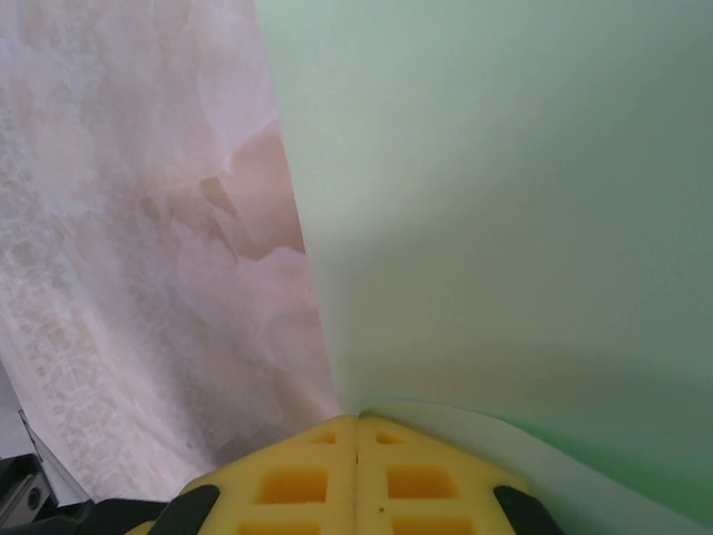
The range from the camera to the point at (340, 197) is 3 in.
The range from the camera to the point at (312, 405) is 4 in.
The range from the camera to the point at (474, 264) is 3 in.
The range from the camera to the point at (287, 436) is 5 in.
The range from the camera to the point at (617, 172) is 2 in.
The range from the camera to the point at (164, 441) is 8 in.
